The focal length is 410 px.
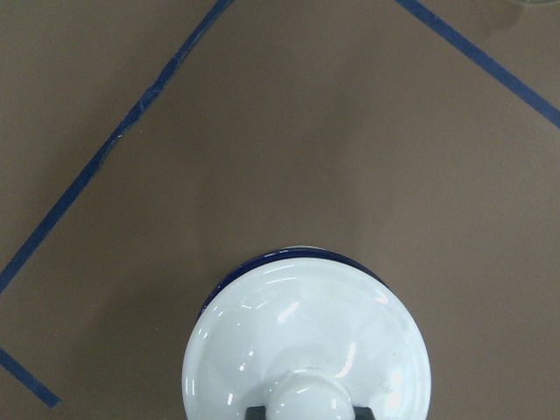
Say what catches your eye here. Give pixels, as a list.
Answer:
- white domed lid (306,342)

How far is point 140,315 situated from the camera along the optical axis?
11.74 inches

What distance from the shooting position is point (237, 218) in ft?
0.968

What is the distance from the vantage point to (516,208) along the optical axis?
0.286m

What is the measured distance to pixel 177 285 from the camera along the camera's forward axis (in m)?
0.297

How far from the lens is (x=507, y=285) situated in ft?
0.940

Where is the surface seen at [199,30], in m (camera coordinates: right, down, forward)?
(-0.059, -0.133, 0.297)

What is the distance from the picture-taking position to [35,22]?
0.996ft

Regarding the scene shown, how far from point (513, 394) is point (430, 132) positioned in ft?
0.638

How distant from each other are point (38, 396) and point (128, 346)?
7.9cm

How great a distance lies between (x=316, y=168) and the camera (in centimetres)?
29.3

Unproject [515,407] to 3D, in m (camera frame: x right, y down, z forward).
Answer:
(0.167, 0.138, 0.286)

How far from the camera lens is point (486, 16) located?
287 millimetres

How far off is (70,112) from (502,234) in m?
0.325

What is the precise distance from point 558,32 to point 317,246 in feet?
0.746
